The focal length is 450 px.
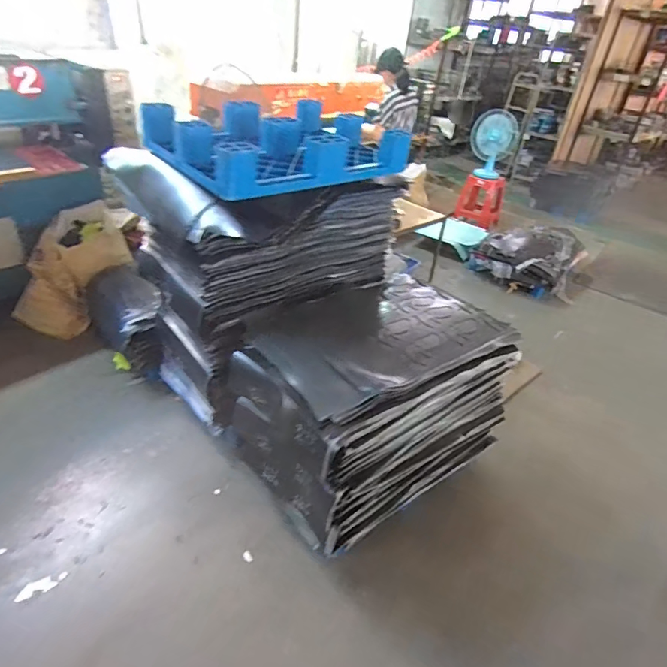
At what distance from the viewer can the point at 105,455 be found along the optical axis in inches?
76.82

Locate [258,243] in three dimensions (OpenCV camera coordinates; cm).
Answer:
(-25.4, -30.2, 152.0)

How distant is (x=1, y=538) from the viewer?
5.379ft

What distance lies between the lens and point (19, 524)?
5.560ft

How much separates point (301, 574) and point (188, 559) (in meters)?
0.415

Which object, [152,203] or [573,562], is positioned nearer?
[152,203]

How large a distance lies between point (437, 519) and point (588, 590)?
0.574m

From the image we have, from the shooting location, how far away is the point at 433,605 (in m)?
1.502

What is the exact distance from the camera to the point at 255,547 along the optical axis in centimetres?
168.2

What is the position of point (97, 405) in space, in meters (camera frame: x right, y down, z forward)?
(-1.162, 0.353, 2.221)

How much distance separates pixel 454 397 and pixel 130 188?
1379mm

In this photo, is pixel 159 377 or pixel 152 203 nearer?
pixel 152 203

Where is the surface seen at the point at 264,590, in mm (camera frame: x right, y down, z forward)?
(-238, 889, 1566)

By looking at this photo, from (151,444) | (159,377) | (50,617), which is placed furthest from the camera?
(159,377)

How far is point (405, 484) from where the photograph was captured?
1.658 m

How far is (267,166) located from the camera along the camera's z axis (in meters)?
1.444

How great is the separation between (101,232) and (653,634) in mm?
2864

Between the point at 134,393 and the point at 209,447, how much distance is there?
1.958 feet

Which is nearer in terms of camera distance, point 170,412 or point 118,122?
point 170,412

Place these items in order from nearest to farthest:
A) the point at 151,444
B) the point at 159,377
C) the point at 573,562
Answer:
the point at 573,562 → the point at 151,444 → the point at 159,377

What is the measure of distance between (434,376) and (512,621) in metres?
0.849

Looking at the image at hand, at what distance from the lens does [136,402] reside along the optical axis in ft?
7.276

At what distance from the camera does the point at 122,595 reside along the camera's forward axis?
1.512m
